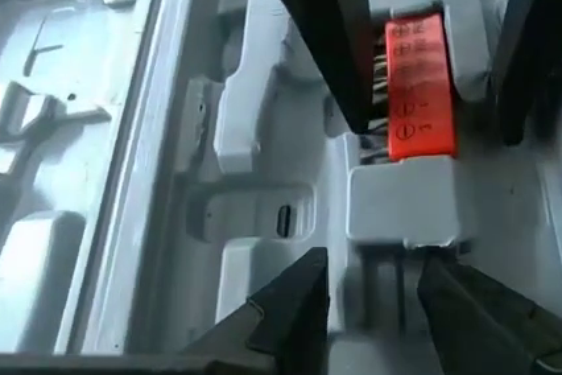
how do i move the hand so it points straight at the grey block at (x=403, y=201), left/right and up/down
0.5 cm right; 2.0 cm up
